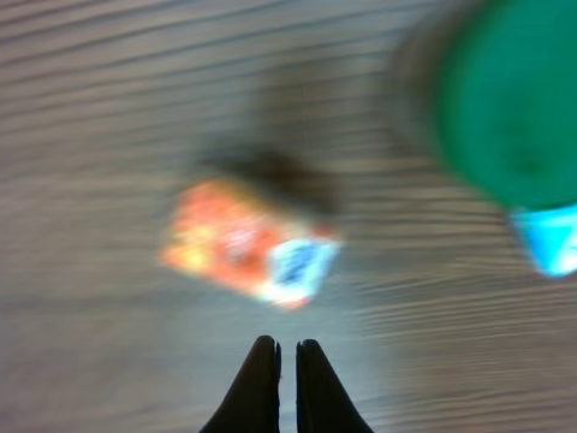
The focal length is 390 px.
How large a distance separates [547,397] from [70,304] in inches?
12.52

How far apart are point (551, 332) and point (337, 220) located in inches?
6.20

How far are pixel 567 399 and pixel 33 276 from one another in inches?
13.96

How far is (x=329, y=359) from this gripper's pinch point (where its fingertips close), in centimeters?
16.8

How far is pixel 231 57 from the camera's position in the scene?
0.180 m

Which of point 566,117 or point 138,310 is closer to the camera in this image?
point 566,117

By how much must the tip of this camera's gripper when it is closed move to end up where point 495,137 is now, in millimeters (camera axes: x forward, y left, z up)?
(13, -56, 57)

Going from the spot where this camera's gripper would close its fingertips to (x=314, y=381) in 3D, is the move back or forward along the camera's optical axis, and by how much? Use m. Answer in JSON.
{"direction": "back", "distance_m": 0.025}

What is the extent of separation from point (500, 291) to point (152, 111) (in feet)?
0.716

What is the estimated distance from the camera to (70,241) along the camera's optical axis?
0.220 metres

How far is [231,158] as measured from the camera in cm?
19.9

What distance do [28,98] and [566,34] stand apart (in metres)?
0.218

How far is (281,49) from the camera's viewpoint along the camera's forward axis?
17.9 centimetres

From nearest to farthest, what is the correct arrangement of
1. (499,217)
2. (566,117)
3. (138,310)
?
(566,117)
(499,217)
(138,310)

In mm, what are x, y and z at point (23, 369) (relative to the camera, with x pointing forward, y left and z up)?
(260, 175, -101)

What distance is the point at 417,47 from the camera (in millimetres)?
176

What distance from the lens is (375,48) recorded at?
177mm

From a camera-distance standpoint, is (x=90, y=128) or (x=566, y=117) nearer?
(x=566, y=117)

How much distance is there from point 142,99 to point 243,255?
3.53 inches

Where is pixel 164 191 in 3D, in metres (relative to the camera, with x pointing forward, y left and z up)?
(0.207, 0.066, 0.013)

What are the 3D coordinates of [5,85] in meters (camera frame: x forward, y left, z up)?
(0.188, 0.135, 0.062)

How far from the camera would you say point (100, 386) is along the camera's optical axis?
0.867 feet

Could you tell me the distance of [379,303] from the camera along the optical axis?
233 mm

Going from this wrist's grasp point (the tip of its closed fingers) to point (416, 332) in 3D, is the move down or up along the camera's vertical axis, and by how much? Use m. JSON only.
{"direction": "down", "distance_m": 0.038}

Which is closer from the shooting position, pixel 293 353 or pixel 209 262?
pixel 209 262

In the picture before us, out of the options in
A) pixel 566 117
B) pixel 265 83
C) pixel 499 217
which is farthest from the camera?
pixel 499 217

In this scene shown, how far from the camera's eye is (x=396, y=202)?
0.207 meters
